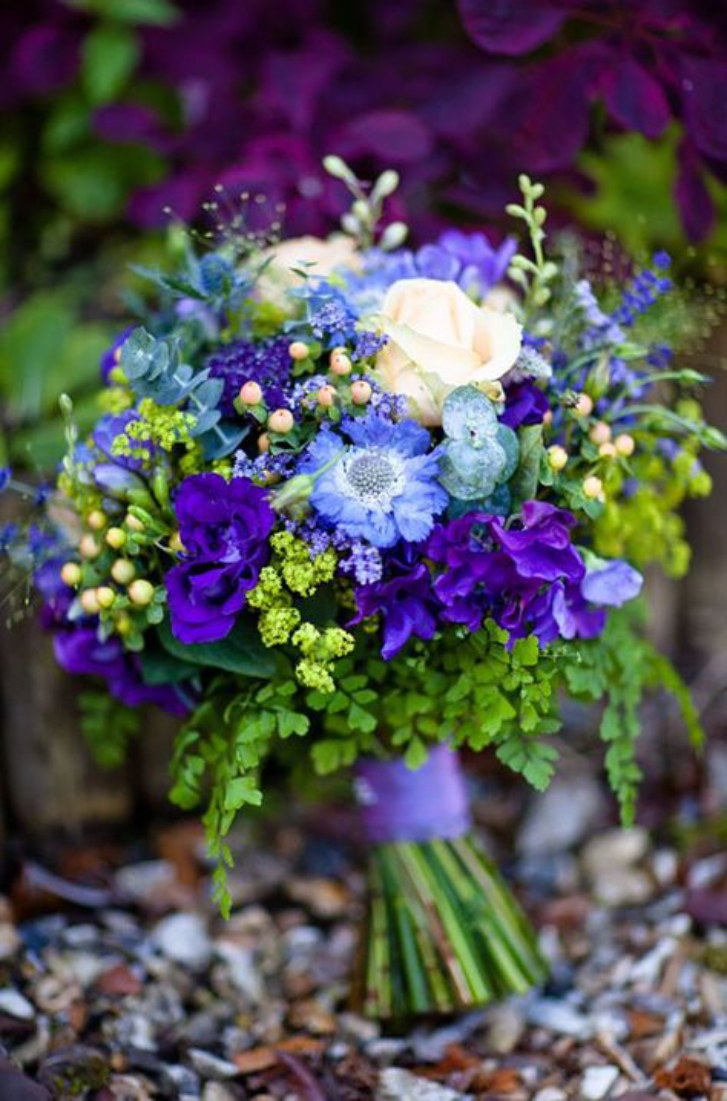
Input: Which has the lower depth value, the lime green flower cluster near [290, 618] or the bundled stem near [442, 933]?
Output: lime green flower cluster
Input: How far does the purple lisianthus flower near [217, 554] lie from the point of view of this shot? I need it in cm.
Output: 69.7
Input: distance from pixel [269, 549] to the purple lisianthus flower near [217, 554]? I need it in cm.
Output: 2.2
Input: What distance is the purple ribbon wrap near [413, 798] from the camera at? I need it in cm.
Output: 84.8
Input: What depth would a depth sensor at the camera report for pixel [59, 515]? I need it in cm.
Output: 76.1
Input: What's the camera's distance to pixel [157, 663]? I need it in cm.
Output: 76.1
Input: the depth at pixel [269, 549]? I need it in cm.
Output: 70.8
